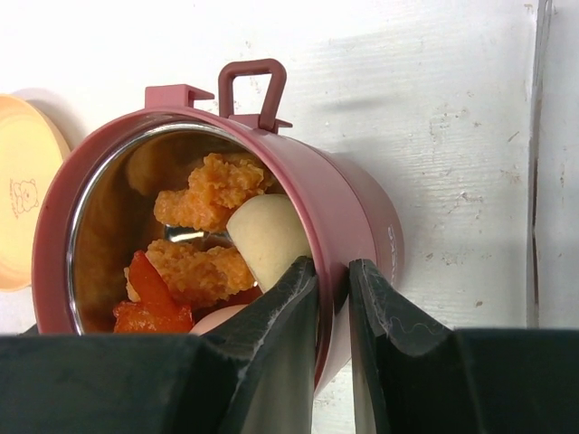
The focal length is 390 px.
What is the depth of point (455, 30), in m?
0.266
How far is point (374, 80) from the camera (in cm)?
28.7
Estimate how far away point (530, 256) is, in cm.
25.5
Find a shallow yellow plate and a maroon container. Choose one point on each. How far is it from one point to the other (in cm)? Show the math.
Shallow yellow plate: at (14, 149), depth: about 41.5 cm
Maroon container: at (94, 225), depth: about 19.0 cm
Offset across the image: about 24.1 cm
Depth offset = 41.5 - 19.0 = 22.5 cm
Distance = sqrt(offset across the image^2 + depth offset^2) = sqrt(24.1^2 + 22.5^2) = 33.0 cm
